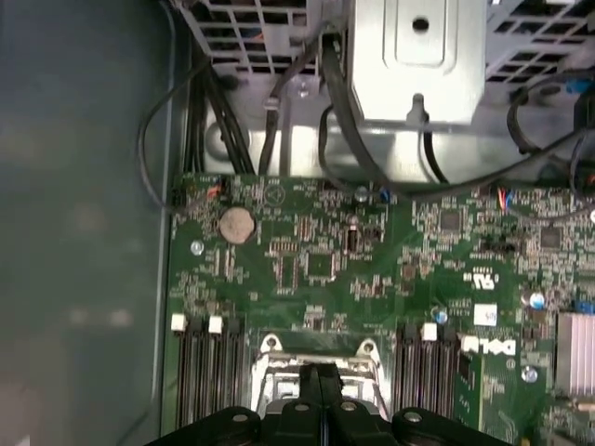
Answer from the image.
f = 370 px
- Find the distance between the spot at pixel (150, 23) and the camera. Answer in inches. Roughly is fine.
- About 7 in from the camera.
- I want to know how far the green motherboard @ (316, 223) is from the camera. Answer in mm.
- Roughly 215 mm from the viewpoint.
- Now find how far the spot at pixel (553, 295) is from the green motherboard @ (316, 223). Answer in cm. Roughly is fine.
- That's roughly 14 cm.
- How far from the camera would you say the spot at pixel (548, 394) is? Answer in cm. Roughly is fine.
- Roughly 21 cm from the viewpoint.
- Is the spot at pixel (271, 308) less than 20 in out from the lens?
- yes
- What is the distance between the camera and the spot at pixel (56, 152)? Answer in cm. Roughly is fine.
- Depth: 12 cm.
